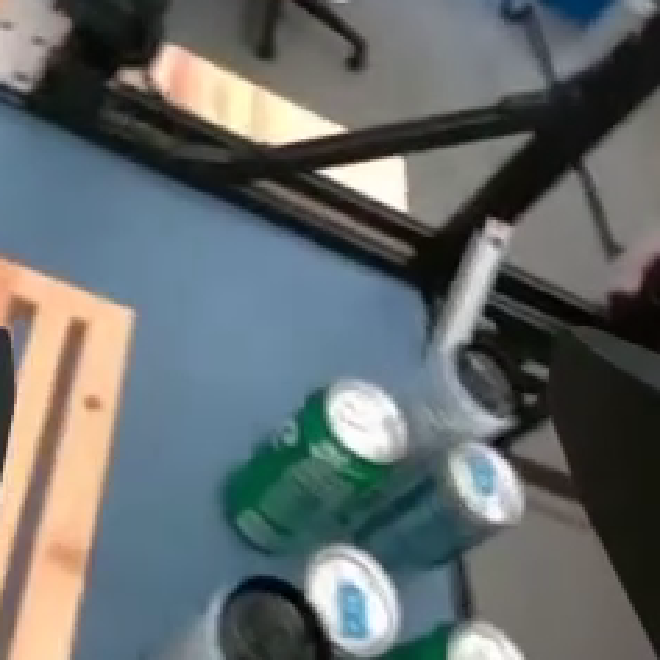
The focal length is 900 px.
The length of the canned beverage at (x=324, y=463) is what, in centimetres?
Somewhere around 13.2 cm.
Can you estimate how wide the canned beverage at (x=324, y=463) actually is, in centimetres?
Just about 6.1 cm.
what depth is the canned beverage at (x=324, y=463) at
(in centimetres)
Its depth is about 51.9 cm.
